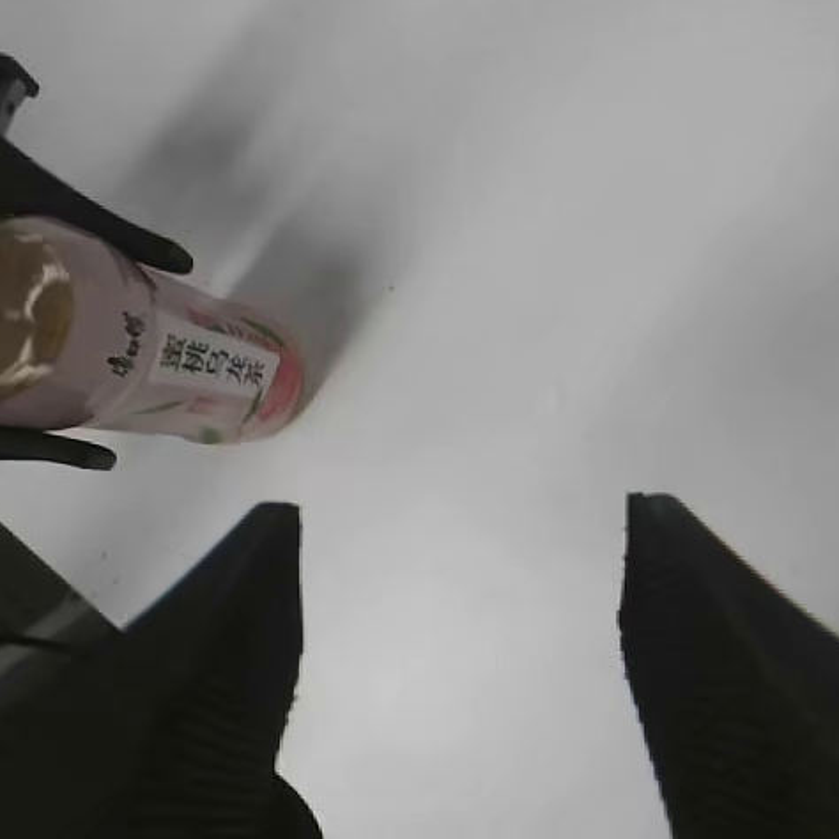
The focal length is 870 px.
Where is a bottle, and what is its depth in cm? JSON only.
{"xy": [32, 324], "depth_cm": 22.9}
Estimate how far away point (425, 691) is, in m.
0.380
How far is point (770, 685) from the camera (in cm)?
7.5
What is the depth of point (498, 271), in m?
0.396
